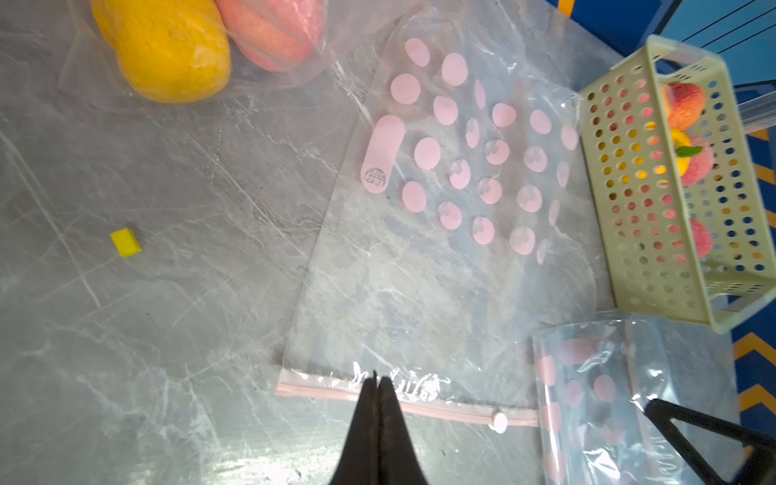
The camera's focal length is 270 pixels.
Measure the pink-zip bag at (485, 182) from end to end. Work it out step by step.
Actual size ≈ 43.1 cm
Endpoints: (419, 413), (530, 25)
Size in pixels = √((530 − 419)² + (413 − 25)²) = 404 px
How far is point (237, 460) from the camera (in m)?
0.174
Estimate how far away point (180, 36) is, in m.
0.140
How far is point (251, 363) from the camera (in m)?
0.183
